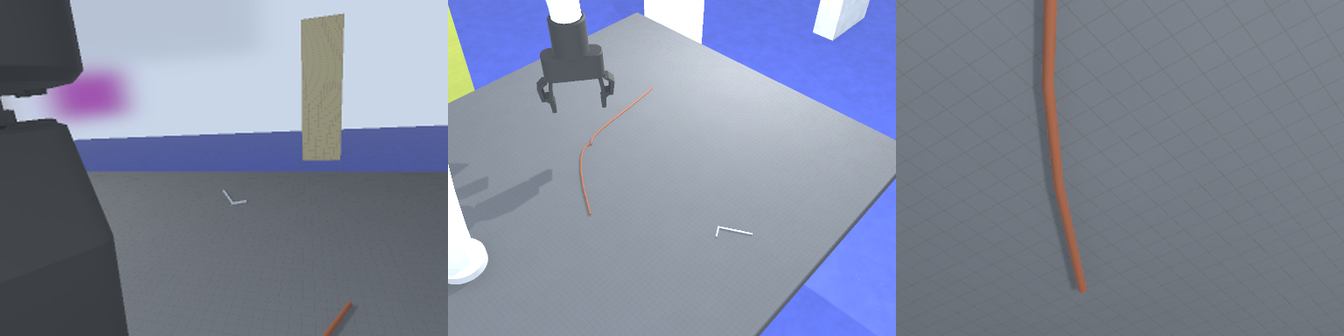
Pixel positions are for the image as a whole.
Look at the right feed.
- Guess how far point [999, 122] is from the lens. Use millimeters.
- I'd say 254 millimeters.
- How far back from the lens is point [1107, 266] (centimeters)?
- 32 centimeters, roughly.
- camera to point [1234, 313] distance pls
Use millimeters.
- Around 359 millimeters.
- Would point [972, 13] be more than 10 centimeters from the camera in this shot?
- yes
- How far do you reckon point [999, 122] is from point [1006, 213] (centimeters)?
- Just about 5 centimeters.
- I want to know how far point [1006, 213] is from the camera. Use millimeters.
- 293 millimeters from the camera.
